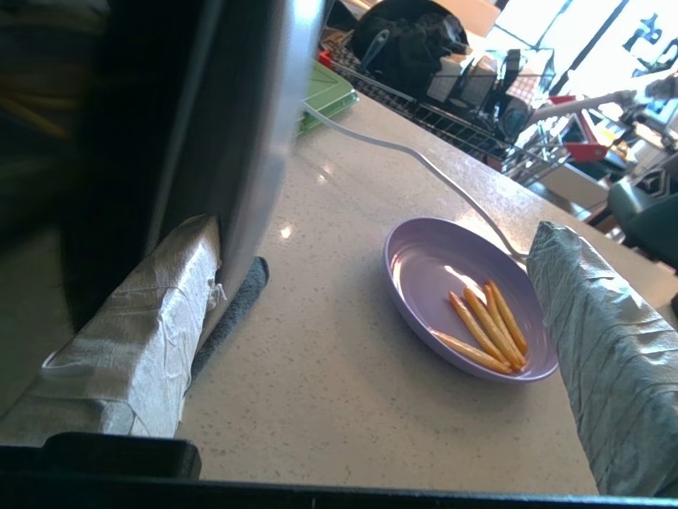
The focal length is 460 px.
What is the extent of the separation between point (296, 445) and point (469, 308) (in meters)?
0.24

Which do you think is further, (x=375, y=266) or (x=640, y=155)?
(x=640, y=155)

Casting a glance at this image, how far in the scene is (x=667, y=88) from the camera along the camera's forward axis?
45.80 inches

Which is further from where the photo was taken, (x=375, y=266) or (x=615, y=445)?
(x=375, y=266)

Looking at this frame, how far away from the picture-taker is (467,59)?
1178 mm

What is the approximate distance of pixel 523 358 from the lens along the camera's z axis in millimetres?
417

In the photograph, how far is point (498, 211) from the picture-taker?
64.6 cm

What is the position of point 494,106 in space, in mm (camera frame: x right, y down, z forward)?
(386, -369, 1137)

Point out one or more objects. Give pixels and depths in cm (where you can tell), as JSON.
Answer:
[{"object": "silver handle", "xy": [264, 142]}, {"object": "green tray", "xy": [323, 92], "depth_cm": 61.4}]

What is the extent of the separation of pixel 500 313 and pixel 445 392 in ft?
0.44

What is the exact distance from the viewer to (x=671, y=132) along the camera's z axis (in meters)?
2.38

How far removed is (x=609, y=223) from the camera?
211.7 cm

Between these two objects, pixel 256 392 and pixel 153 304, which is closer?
pixel 153 304

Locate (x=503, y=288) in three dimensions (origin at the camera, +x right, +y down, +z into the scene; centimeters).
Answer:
(17.7, 3.6, 49.4)

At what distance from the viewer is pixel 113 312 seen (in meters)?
0.09

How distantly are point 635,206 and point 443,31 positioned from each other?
119.8cm

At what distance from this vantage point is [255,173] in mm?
126

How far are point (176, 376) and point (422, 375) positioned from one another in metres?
0.30
